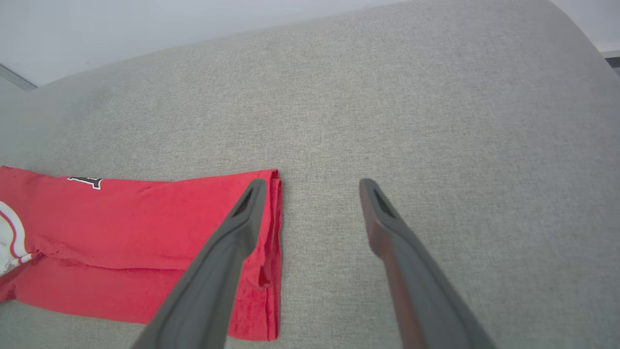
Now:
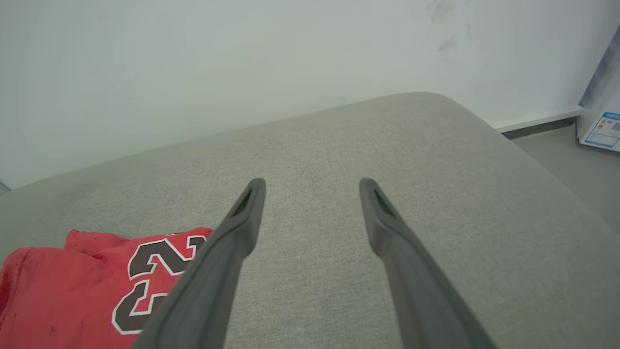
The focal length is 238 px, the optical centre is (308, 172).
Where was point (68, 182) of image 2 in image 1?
[81, 87]
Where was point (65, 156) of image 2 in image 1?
[77, 52]
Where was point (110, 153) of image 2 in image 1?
[122, 50]
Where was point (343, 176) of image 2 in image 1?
[396, 118]
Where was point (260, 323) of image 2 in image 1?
[287, 280]
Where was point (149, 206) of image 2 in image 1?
[166, 129]
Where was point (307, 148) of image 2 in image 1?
[352, 69]
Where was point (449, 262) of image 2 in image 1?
[511, 253]
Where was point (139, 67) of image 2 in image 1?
out of view
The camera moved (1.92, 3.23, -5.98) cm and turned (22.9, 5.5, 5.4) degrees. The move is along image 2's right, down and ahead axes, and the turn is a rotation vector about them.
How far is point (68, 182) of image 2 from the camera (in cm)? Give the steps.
In image 1: (81, 87)
Lens distortion: too large to triangulate
Depth ≈ 47.3 cm
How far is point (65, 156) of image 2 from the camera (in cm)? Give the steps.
In image 1: (77, 52)
Lens distortion: too large to triangulate
Depth ≈ 68.1 cm
